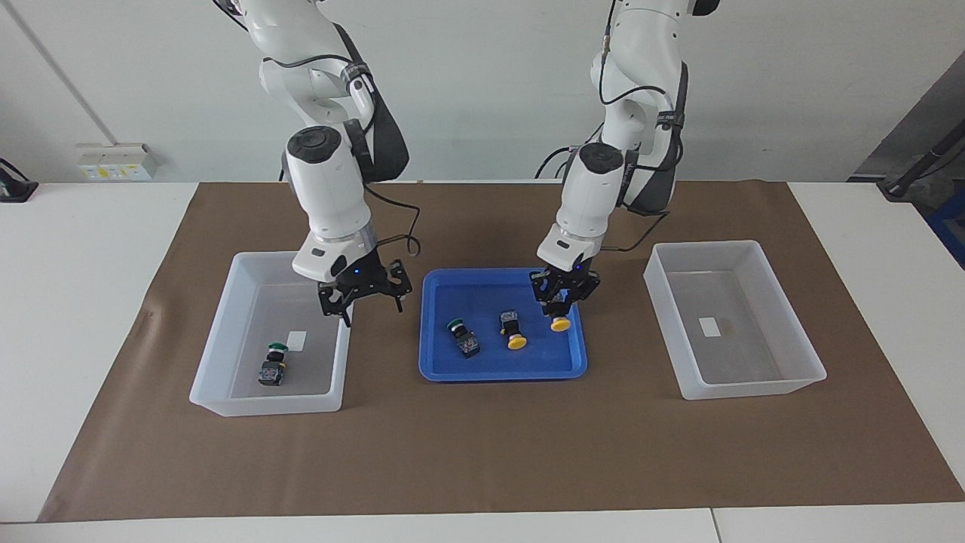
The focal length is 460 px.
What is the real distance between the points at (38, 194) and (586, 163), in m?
1.388
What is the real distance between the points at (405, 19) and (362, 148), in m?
1.054
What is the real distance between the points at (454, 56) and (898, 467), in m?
1.599
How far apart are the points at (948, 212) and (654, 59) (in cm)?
230.6
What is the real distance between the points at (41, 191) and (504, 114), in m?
1.438
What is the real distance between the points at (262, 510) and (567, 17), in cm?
158.1
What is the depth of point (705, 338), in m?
0.980
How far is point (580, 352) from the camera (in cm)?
93.8
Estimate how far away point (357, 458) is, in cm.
82.4
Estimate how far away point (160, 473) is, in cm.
80.4
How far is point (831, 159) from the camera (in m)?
2.077
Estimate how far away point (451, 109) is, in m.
1.787
